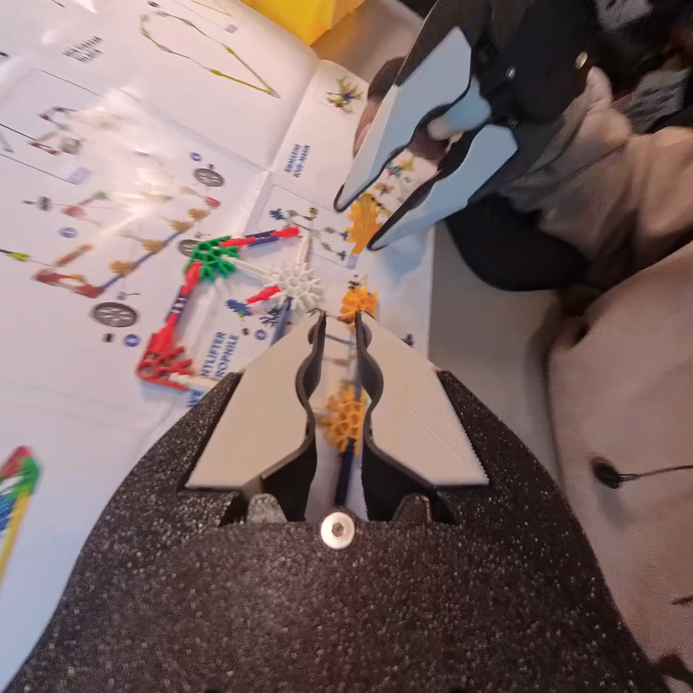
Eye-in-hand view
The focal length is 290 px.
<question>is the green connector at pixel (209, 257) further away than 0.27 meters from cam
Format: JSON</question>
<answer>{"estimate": false}</answer>
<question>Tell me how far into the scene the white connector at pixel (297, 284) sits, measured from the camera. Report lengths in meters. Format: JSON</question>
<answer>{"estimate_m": 0.187}</answer>
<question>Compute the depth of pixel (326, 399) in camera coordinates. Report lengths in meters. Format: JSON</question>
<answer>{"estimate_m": 0.171}</answer>
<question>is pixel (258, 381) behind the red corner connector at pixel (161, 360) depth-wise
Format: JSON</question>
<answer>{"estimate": false}</answer>
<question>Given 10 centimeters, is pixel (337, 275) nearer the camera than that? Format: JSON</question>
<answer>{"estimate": false}</answer>
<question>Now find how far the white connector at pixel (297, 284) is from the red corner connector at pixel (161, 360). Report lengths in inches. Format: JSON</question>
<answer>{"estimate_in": 3.5}</answer>
